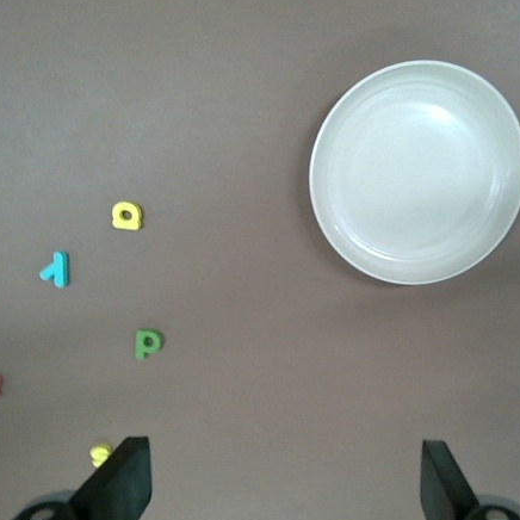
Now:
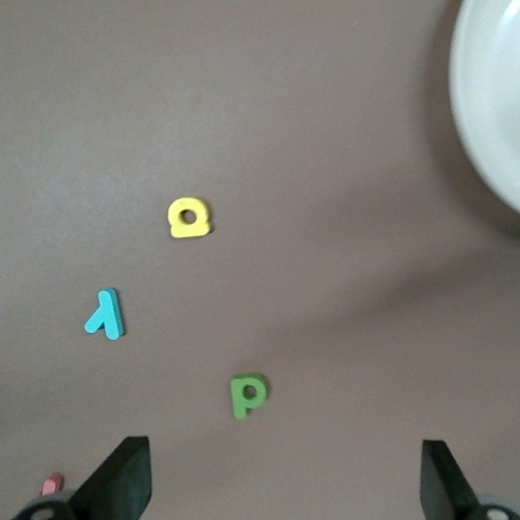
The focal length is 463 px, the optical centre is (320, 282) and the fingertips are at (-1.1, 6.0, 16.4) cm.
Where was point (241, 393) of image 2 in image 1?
[142, 341]
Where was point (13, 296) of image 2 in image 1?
out of view
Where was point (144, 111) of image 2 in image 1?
[108, 138]
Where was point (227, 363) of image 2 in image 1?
[136, 318]
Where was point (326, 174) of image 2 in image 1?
[226, 206]
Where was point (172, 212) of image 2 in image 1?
[115, 210]
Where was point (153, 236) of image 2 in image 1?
[99, 223]
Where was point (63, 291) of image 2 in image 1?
[29, 247]
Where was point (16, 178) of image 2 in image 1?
[9, 163]
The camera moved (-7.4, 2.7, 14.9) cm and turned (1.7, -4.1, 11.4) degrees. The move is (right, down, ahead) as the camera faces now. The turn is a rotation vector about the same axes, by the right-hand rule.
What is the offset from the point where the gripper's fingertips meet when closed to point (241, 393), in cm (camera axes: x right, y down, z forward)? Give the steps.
In image 1: (142, 341)
Lens distortion: small
Without the rotation = (142, 341) rotated by (-1.7, 4.1, -11.4) degrees = (194, 384)
Shift in x = 194 - 241 = -47 px
Pixels from centre = 194 - 320 = -126 px
Depth = (focal length × move right - pixels from centre × move ahead) / shift = (463 × (-7.4) - (-126) × 14.9) / (-47) = (-3426.2 - (-1877.4)) / (-47) = -1548.8 / (-47) = 33.0 cm
Right of the camera = (x - centre x) × depth / focal length = (241 - 320) × 33.0 / 463 = -5.6 cm
Down from the camera = (y - centre y) × depth / focal length = (393 - 282) × 33.0 / 463 = 7.9 cm
Offset = (right, down, depth) - fingertips = (-5.6, 7.9, 33.0) - (-1.1, 6.0, 16.4) = (-4.5, 1.9, 16.6) cm
Would the fingertips close on that exact spot? no
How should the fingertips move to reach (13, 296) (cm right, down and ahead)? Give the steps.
In image 1: out of view, so can't triangulate
Estimated depth ≈ 31.5 cm
Right of the camera ≈ -21.1 cm
Down from the camera ≈ 1.0 cm
Offset = (right, down, depth) - fingertips = (-21.1, 1.0, 31.5) - (-1.1, 6.0, 16.4) = (-20.0, -5.0, 15.1) cm
Would the fingertips close on that exact spot? no
